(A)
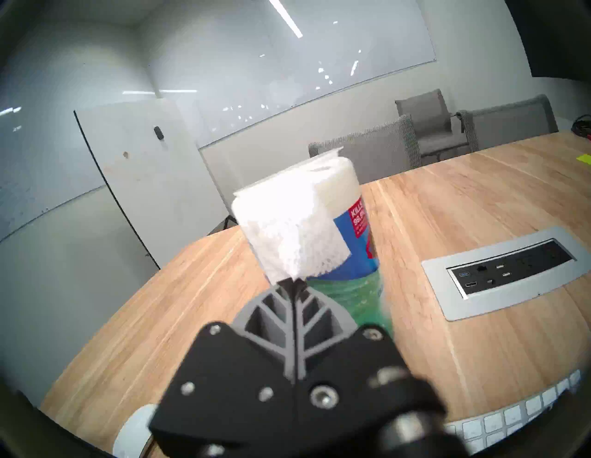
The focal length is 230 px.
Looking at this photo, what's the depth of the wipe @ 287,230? 0.12 meters.
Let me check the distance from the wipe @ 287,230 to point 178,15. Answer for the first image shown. 3.15 meters.
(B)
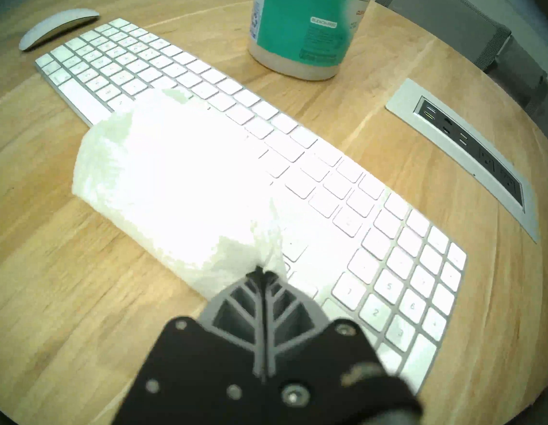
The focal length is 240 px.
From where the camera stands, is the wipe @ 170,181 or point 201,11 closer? The wipe @ 170,181.
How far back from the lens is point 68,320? 0.09 meters.
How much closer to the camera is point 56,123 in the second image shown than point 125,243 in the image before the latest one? 1.58 meters.
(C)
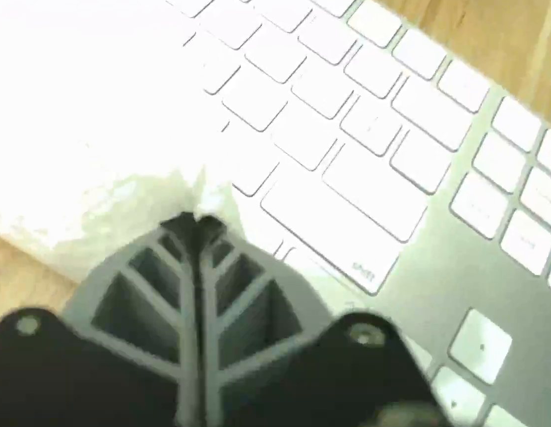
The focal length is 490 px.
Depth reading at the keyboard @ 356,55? 0.16 meters.
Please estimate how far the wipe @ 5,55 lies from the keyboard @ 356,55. 0.11 meters.
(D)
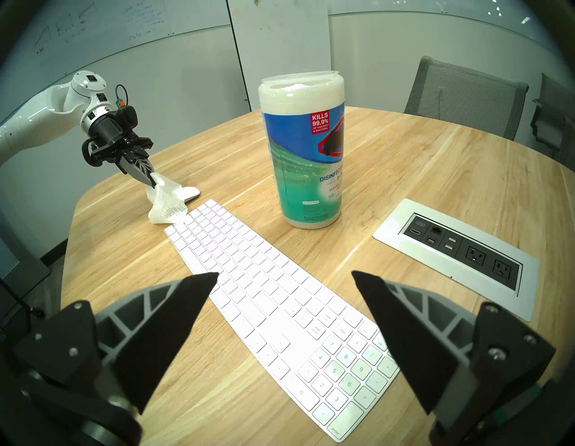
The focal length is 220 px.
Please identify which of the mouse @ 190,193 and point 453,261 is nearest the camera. Point 453,261.
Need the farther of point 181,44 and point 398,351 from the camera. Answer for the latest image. Point 181,44.
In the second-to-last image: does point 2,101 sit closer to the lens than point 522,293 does Yep.
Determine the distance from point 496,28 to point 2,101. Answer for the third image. 0.19 meters.
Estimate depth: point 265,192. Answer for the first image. 0.13 meters.
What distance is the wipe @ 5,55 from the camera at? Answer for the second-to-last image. 0.12 meters.
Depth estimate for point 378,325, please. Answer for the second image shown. 0.12 meters.
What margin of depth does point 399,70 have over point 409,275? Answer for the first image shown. 1.58 meters.
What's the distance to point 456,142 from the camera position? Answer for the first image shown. 1.66 meters.
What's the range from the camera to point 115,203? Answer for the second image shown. 0.12 meters.
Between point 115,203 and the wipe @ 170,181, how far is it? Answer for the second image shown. 0.03 meters.
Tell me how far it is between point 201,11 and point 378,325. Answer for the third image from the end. 0.40 meters.
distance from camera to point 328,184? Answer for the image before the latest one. 0.15 meters.
